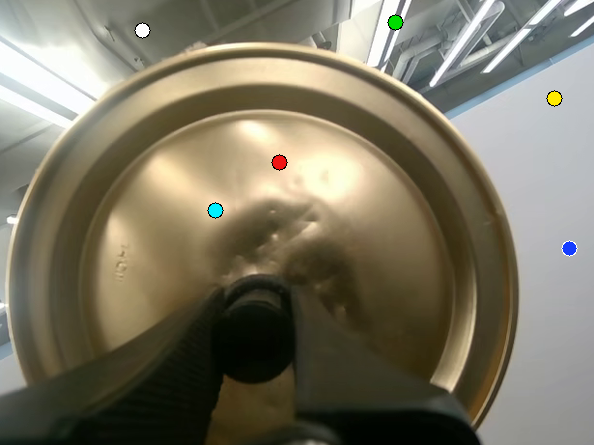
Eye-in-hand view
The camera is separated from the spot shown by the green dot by 90 inches.
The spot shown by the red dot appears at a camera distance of 6 inches.
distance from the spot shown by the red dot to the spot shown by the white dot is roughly 73 inches
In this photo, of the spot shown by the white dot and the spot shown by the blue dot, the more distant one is the spot shown by the white dot.
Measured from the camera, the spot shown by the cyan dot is 6 inches away.
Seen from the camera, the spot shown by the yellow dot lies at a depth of 19 inches.
